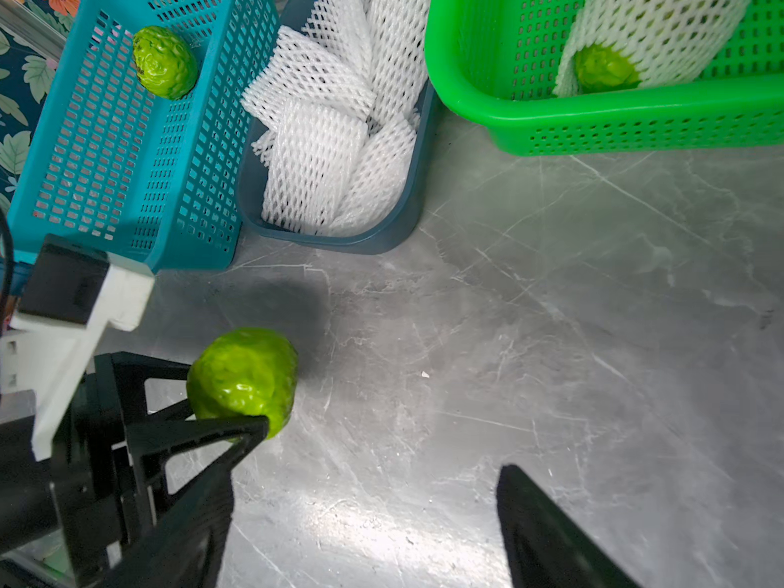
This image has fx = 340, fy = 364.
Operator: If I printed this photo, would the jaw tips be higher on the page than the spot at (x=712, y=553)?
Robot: Yes.
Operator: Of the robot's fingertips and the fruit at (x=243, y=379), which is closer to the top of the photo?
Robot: The fruit at (x=243, y=379) is closer to the top edge than the robot's fingertips.
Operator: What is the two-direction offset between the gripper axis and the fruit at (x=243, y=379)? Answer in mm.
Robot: To line the gripper up with the fruit at (x=243, y=379) in its own frame, it should move 73 millimetres to the left and 54 millimetres down.
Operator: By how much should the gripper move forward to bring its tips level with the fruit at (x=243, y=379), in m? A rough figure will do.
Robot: 0.11 metres more.
